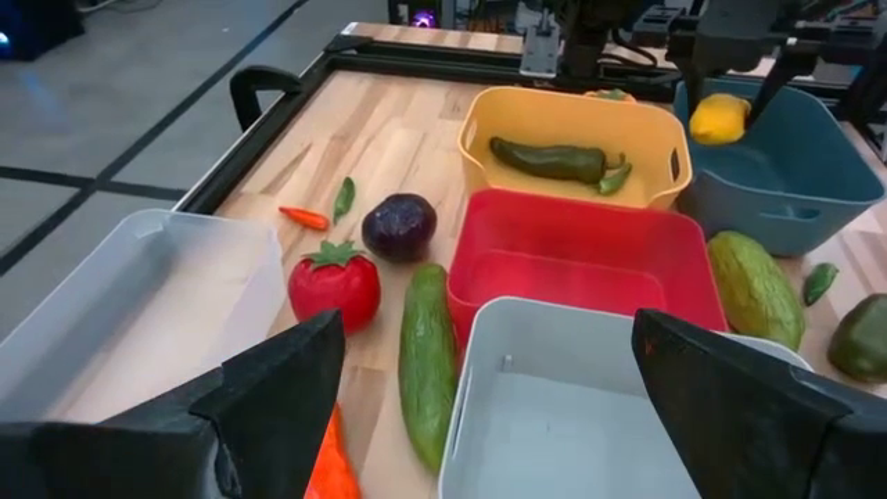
> Which side of the green pepper located at (550,158), left or right as the camera sees it, would you poke so that it slides farther from the strawberry-like red fruit located at (336,286)?
(A) left (B) right
A
> If the green pepper located at (550,158) stays put and the strawberry-like red fruit located at (336,286) is nudged so they separate, which way is the strawberry-like red fruit located at (336,286) nudged, left or right, as the camera sees it?
(A) left (B) right
A
